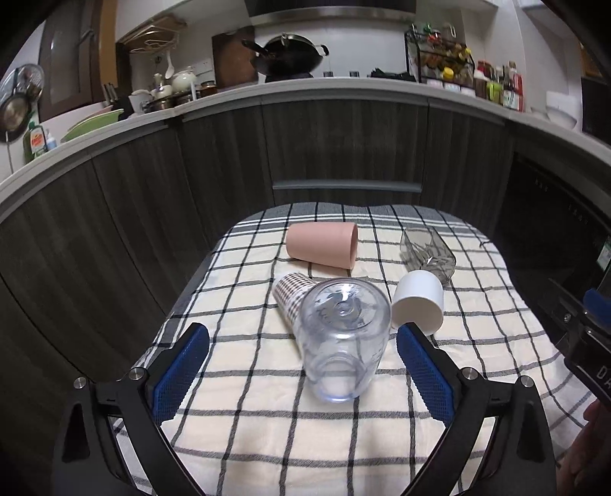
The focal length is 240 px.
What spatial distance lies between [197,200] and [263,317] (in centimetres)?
86.5

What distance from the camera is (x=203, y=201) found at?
978 mm

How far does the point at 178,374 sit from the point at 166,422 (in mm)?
206

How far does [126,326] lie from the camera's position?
58.7 centimetres

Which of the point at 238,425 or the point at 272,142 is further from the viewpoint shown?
the point at 272,142

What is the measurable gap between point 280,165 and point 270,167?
0.04m

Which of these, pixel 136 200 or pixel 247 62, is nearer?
pixel 136 200

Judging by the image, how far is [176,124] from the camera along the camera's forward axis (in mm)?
753

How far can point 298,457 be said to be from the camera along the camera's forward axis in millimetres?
162

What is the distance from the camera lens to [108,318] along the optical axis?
51.2 cm

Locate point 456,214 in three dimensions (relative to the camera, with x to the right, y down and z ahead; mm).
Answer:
(663, -190, 841)

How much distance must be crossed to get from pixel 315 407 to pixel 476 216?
40.61 inches

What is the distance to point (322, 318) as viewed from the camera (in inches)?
5.96

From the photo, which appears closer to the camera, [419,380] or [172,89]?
[419,380]

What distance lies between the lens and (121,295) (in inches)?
22.78

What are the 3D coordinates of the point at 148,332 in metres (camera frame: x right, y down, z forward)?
(-0.567, 0.269, 0.699)

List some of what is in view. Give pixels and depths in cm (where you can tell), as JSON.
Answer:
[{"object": "smoky square glass", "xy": [430, 253]}, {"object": "white cup", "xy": [417, 306], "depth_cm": 23.8}, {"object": "clear plastic cup", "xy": [341, 335]}, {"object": "pink cup", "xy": [324, 247], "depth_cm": 34.9}, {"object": "checked cloth", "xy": [267, 431], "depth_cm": 18.6}, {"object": "checked paper cup", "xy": [292, 295], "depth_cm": 26.1}]

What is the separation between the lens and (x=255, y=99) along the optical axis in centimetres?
68.5
